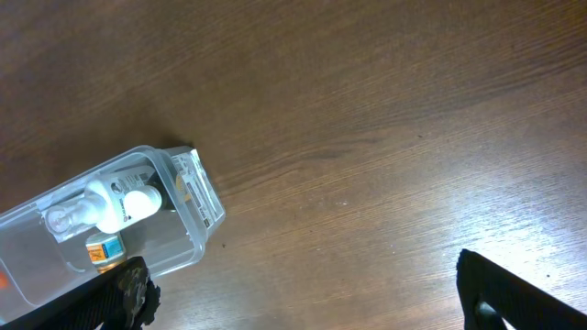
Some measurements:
How far apart, point to point, are the spot at (437, 302) and the spot at (66, 47) (cm)? A rough figure will do. 59
What's the camera depth reading for the spot at (437, 302) (cm)? A rough figure will do. 38
Estimate the camera's range to the spot at (447, 81). I need it in cm. A rough figure will do. 33
Find the depth of the spot at (66, 47). I need it in cm. A rough figure will do. 39
From the camera's point of view, is the spot at (243, 99) more than 20 cm away? yes
distance from the spot at (259, 102) to the spot at (243, 99) (cm)? A rough figure will do. 2
